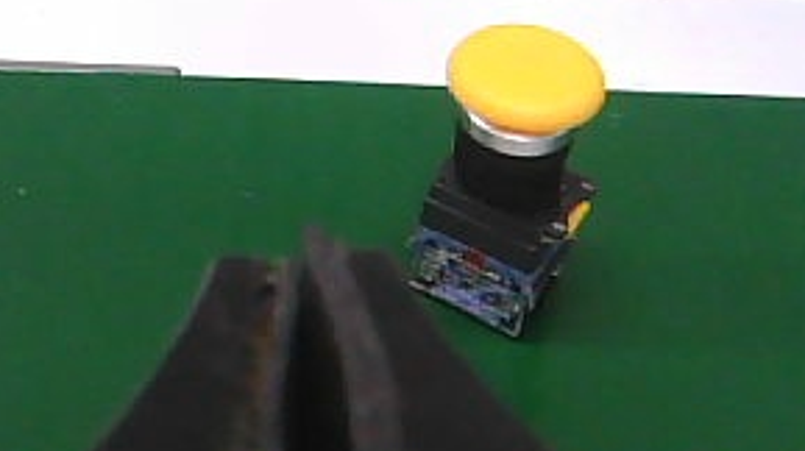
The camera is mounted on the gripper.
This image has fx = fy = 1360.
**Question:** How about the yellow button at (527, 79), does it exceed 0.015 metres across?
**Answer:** yes

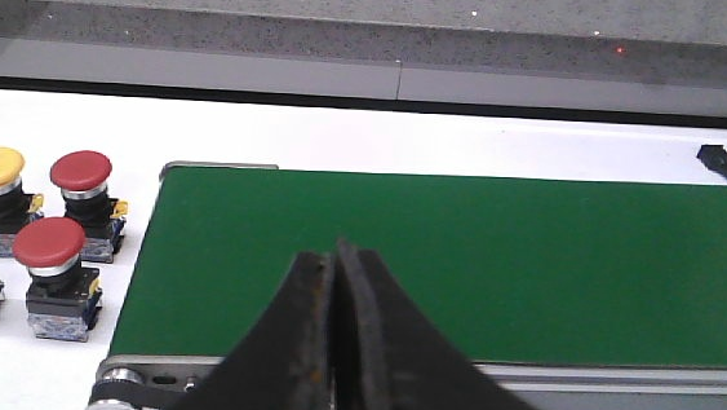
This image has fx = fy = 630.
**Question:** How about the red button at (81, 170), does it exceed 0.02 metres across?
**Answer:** yes

